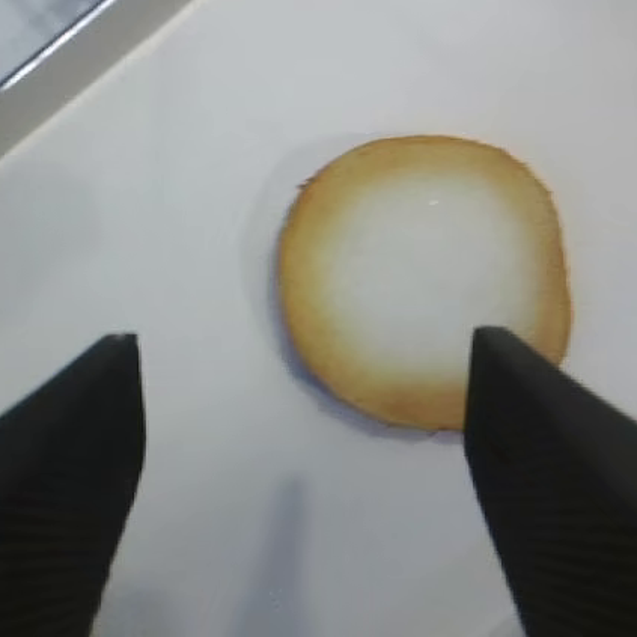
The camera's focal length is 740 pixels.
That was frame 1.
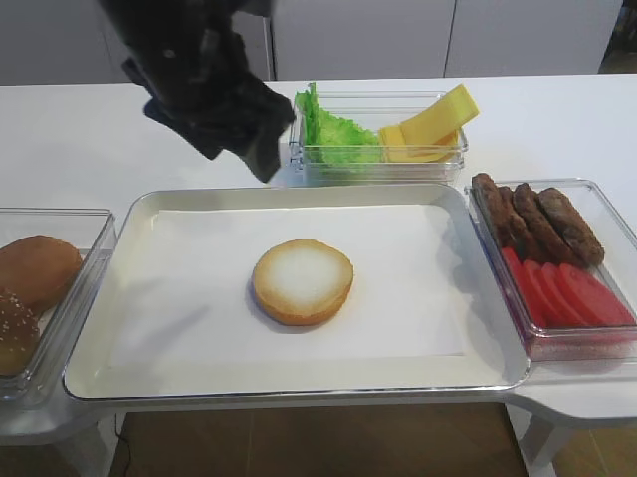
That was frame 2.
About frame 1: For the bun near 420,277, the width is 92 mm.
